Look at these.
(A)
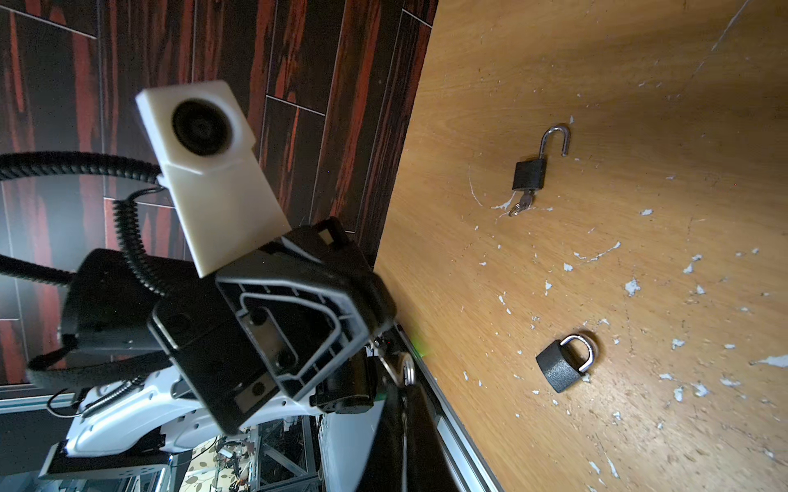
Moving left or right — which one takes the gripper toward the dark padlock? right
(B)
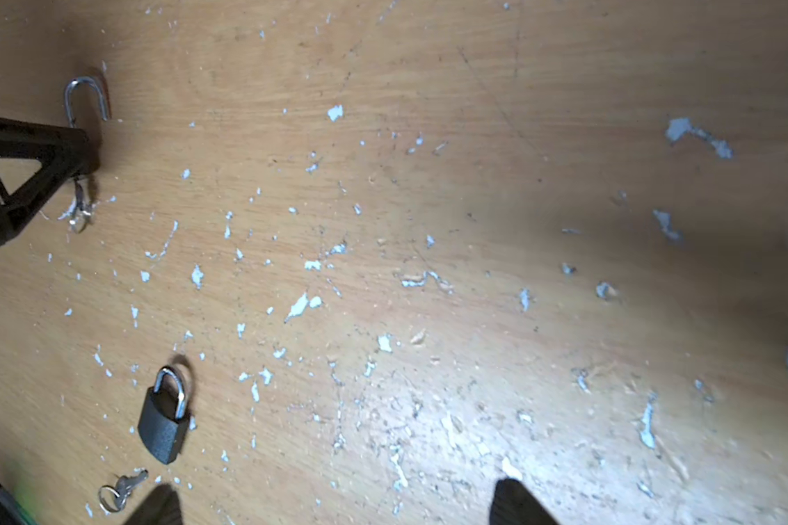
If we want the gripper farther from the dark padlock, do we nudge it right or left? right
